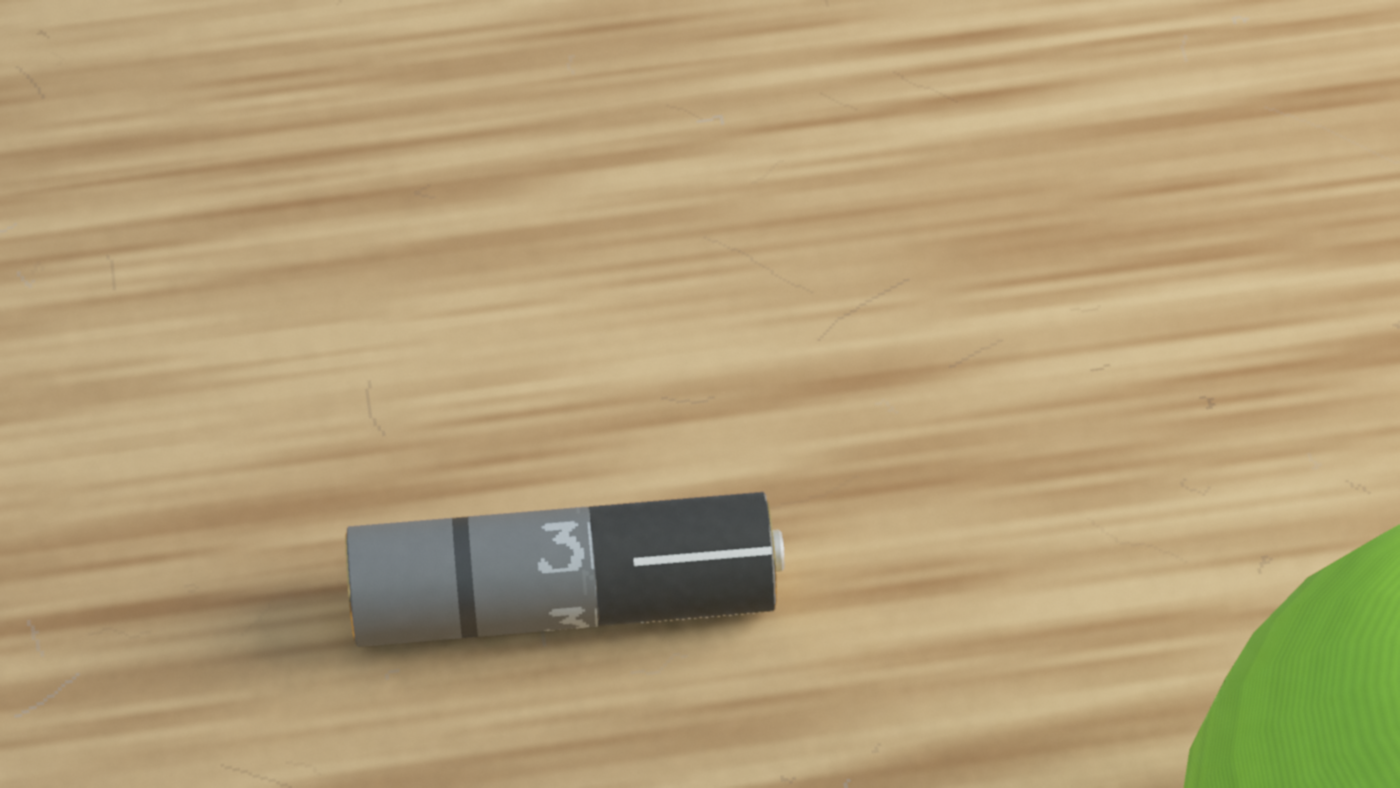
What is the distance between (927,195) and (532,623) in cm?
8.8

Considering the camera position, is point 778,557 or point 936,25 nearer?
point 778,557

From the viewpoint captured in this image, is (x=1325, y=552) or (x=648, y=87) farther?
(x=648, y=87)

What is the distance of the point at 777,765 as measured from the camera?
0.510 meters

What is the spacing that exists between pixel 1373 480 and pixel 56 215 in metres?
0.171

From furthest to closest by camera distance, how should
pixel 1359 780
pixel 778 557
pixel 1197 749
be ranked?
pixel 778 557 → pixel 1197 749 → pixel 1359 780

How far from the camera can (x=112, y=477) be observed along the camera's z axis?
1.768 feet

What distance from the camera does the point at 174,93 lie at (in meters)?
0.580

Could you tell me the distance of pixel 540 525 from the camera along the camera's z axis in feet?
1.689

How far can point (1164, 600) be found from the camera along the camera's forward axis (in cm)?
52.4

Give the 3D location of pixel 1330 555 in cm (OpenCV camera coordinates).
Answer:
(7.6, 1.9, 52.8)

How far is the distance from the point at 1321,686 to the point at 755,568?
0.314 feet

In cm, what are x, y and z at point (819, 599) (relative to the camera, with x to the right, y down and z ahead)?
(1.4, 2.5, 52.5)

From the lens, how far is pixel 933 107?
1.890ft

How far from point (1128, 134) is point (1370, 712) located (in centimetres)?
15.7

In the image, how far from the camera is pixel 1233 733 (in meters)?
0.445

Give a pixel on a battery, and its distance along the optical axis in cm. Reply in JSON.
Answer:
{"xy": [562, 568], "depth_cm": 51.2}

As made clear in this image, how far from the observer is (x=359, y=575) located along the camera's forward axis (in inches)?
20.14
